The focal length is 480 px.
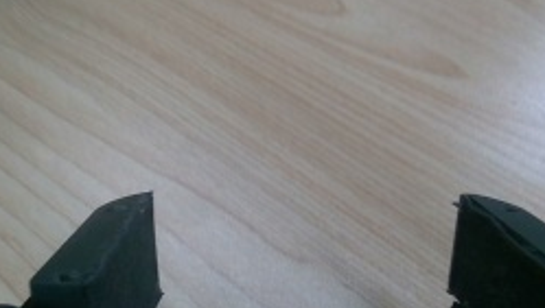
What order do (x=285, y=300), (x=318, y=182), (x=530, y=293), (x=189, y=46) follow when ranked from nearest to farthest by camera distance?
1. (x=530, y=293)
2. (x=285, y=300)
3. (x=318, y=182)
4. (x=189, y=46)

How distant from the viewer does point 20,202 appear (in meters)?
0.13

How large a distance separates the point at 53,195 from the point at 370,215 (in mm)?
91

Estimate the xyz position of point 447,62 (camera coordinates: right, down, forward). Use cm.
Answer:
(6.3, -3.3, 17.6)

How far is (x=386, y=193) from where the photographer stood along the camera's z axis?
0.464 feet

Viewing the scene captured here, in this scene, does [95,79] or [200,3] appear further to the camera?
[200,3]

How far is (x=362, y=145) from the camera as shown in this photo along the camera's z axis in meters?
0.15

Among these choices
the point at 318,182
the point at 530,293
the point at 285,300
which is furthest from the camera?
the point at 318,182

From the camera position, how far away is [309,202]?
13.8cm

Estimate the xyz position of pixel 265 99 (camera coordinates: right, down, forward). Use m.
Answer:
(-0.002, -0.018, 0.159)

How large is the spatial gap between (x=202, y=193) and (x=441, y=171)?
7.3cm

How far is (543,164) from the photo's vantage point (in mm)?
152

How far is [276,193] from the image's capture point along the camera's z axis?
13.9 centimetres

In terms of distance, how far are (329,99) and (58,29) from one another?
0.324 ft

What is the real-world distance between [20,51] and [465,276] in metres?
0.15

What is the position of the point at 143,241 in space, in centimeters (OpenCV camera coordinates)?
(-2.5, 1.7, 8.9)

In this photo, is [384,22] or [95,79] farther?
[384,22]

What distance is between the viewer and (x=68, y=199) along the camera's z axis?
0.13 metres

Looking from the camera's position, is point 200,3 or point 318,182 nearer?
point 318,182

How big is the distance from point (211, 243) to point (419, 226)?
0.195 feet

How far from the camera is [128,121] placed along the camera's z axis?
0.15 meters

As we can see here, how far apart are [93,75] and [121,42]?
0.057ft

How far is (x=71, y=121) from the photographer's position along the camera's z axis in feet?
0.49
